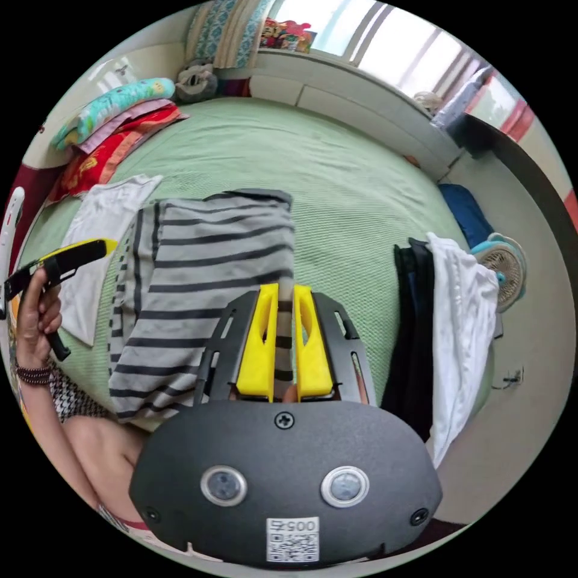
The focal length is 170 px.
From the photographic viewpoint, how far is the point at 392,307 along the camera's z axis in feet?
1.031

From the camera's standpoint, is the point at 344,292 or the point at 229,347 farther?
the point at 344,292

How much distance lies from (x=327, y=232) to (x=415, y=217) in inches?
17.39

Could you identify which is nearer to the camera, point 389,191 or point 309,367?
point 309,367

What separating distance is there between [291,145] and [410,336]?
2.199ft

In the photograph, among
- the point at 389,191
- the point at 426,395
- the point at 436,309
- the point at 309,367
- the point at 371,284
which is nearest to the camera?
the point at 309,367

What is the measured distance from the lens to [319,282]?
0.292 meters

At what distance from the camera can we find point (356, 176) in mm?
479

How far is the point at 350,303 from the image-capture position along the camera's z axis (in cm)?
29.1

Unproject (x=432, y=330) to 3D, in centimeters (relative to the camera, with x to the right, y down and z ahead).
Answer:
(19.9, 5.1, 18.2)

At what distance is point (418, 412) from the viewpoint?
0.518ft

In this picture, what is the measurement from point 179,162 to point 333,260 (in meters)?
0.492

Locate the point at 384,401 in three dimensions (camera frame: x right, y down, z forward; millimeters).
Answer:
(170, 193, 237)

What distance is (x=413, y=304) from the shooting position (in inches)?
10.17

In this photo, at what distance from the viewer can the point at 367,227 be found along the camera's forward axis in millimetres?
378

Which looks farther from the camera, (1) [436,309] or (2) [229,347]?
(1) [436,309]

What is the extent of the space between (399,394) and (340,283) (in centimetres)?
22.2

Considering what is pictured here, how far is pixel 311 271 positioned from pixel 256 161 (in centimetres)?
35.4

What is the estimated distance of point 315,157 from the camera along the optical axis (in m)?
0.462

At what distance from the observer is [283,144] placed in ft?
1.485

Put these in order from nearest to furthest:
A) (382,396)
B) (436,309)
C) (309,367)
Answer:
(309,367) → (436,309) → (382,396)

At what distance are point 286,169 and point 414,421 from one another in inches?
23.57

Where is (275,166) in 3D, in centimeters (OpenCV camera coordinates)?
(-3.9, -34.5, 38.1)
